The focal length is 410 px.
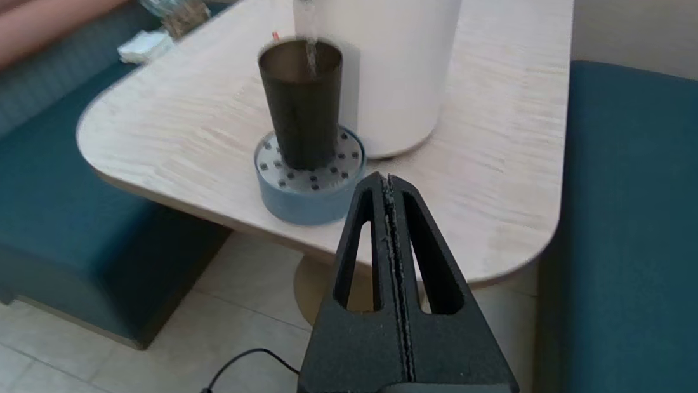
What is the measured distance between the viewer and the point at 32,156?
97.6 cm

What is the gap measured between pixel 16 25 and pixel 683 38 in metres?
1.781

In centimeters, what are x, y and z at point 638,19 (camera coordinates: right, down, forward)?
(83.5, -50.9, 117.7)

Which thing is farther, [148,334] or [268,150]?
[148,334]

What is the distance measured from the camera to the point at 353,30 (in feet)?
1.281

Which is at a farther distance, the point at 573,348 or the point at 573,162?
the point at 573,162

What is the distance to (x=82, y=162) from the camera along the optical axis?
0.960 meters

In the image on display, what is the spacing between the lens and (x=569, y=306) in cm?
74.4

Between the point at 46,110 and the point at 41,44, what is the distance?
172mm

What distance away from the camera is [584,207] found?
0.874 metres

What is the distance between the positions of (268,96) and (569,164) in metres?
0.859

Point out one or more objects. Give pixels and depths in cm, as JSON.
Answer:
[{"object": "round blue drip tray", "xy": [309, 179], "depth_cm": 42.3}, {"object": "dark cup", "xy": [302, 106], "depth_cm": 36.9}]

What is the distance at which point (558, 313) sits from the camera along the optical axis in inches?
30.36

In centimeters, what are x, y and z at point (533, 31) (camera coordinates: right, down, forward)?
(34.3, -30.7, 76.1)

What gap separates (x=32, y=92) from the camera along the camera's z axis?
1.086 metres

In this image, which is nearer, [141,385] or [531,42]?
[531,42]

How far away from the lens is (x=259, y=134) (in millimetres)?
549

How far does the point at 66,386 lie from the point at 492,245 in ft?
3.841
